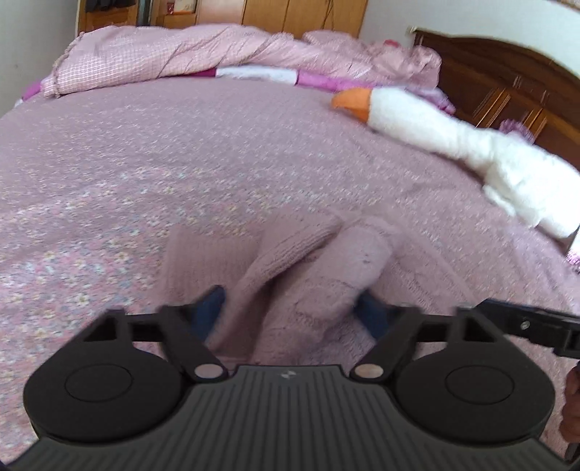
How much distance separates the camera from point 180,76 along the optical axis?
70.5 cm

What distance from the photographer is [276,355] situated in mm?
122

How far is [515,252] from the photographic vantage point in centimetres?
32.9

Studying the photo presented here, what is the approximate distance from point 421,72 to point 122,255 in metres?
1.280

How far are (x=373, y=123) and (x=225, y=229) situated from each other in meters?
0.470

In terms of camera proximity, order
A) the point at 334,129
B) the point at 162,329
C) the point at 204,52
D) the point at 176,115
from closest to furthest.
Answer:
1. the point at 162,329
2. the point at 176,115
3. the point at 334,129
4. the point at 204,52

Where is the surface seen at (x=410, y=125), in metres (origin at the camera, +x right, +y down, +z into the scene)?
(0.264, -0.222, 0.520)

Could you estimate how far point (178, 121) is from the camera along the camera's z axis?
41.5 cm

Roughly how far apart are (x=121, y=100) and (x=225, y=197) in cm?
44.1

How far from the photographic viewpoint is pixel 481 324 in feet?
0.238

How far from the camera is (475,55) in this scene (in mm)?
1087

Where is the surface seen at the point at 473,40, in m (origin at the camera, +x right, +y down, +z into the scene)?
(1.132, -1.147, 1.065)

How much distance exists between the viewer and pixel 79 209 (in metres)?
0.212

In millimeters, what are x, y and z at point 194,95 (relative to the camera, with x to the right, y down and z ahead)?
(-220, -305, 550)

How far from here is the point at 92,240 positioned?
19.0cm

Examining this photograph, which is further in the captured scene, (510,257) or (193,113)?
(193,113)

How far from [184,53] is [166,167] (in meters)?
0.621

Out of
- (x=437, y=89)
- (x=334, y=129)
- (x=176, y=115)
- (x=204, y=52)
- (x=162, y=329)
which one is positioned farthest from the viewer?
(x=437, y=89)

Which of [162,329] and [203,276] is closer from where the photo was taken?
[162,329]

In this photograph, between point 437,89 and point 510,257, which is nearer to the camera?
point 510,257

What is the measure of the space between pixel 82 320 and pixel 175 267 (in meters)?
0.085

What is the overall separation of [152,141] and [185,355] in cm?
36.3

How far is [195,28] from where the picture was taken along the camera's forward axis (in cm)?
69.0
